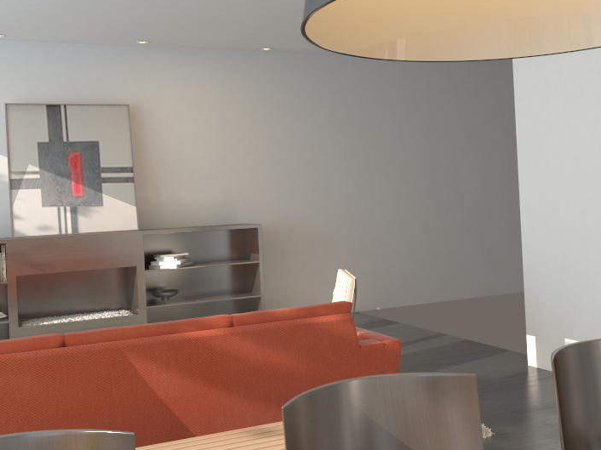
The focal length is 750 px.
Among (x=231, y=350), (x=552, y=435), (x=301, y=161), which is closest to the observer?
(x=231, y=350)

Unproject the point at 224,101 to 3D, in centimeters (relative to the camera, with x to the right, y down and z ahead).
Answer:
(-87, -141, 858)

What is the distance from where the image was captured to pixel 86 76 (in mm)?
8004

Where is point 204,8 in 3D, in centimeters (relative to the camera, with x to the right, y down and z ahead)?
(-85, -194, 670)

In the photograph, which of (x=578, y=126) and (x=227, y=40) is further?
(x=227, y=40)

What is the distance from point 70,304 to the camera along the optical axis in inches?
289

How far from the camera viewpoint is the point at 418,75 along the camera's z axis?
9575mm

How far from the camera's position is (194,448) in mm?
3255

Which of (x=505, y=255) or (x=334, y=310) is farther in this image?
(x=505, y=255)

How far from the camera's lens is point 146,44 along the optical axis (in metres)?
8.13

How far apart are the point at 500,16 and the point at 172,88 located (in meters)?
7.43

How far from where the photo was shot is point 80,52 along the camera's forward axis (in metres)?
7.98

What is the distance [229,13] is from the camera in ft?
22.7

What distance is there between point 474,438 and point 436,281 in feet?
26.6

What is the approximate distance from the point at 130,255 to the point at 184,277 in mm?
894

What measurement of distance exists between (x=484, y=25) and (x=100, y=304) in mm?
6688

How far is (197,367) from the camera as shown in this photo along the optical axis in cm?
353

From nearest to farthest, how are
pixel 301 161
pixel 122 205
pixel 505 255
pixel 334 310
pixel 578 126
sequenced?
pixel 334 310, pixel 578 126, pixel 122 205, pixel 301 161, pixel 505 255

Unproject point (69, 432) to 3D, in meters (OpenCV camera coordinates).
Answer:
(-0.44, 0.39, 1.47)

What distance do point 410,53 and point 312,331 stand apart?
2.64m

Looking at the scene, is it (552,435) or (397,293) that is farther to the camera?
(397,293)

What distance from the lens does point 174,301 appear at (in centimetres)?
791

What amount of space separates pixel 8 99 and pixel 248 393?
5.29 meters
